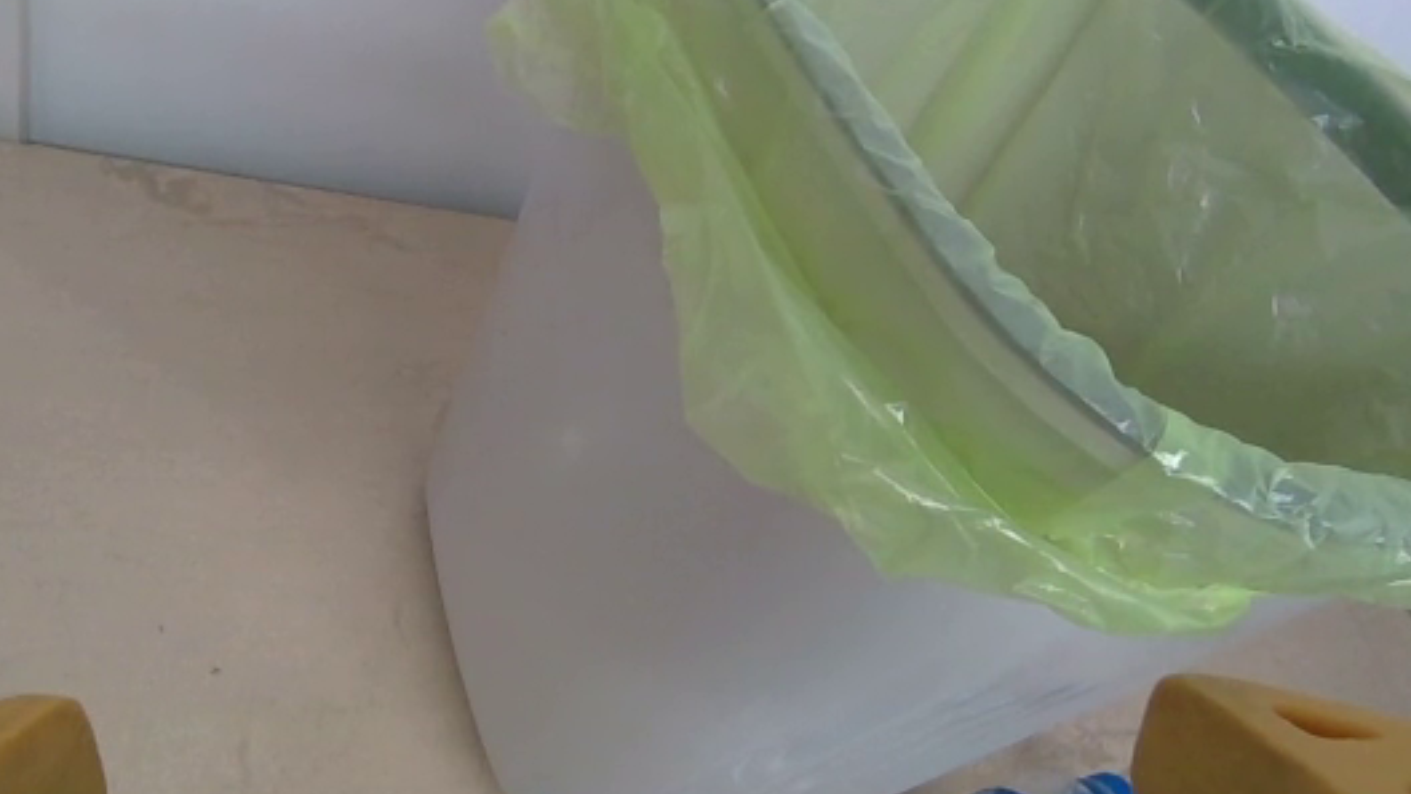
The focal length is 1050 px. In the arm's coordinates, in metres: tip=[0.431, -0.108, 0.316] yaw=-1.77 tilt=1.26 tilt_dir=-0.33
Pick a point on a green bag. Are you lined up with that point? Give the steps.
Green bag: pixel (1064, 244)
Going straight down, the gripper lands: below the picture
Gap right in the picture ≈ 0.223 m
Gap up in the picture ≈ 0.267 m
Picture right, in the arm's axes = (cos(yaw), sin(yaw)) = (cos(-1.77), sin(-1.77)) = (-0.198, -0.980)
Picture up, in the arm's axes = (-sin(yaw), cos(yaw)) = (0.980, -0.198)
Move = gap right × picture right + gap up × picture up = 0.223 × (-0.198, -0.980) + 0.267 × (0.980, -0.198) = (0.218, -0.271) m
Target = tip + move = (0.431, -0.108) + (0.218, -0.271) = (0.649, -0.379) m
Length of the move = √(0.218² + (-0.271)²) = 0.348 m
Lined up (within 0.02 m)? 0.348 ≥ 0.02, so no
